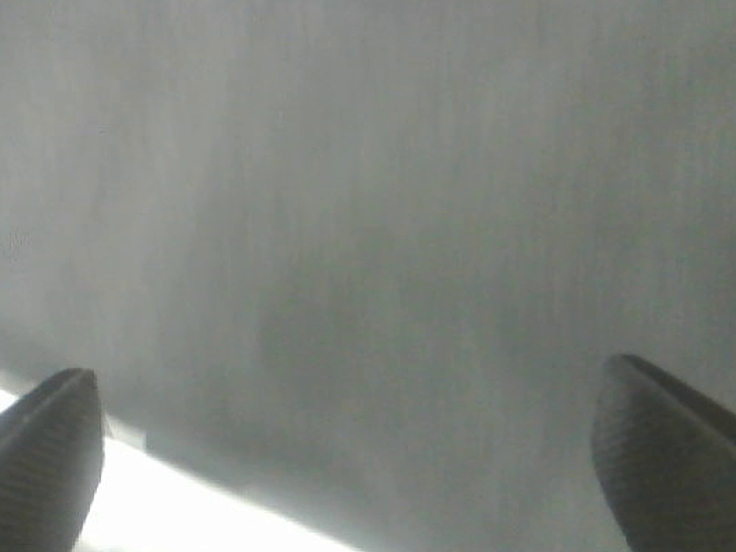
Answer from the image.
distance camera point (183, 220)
approximately 35.7 cm
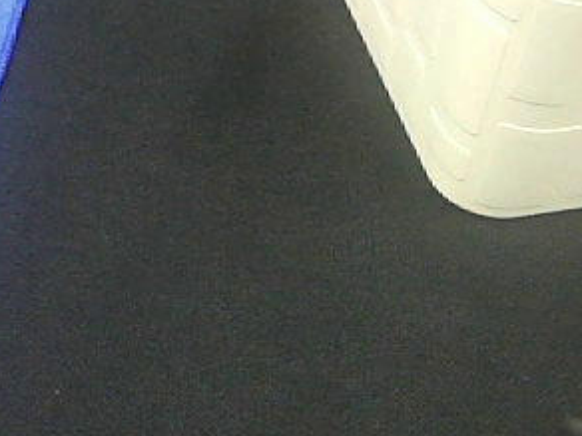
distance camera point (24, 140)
approximately 48.3 cm
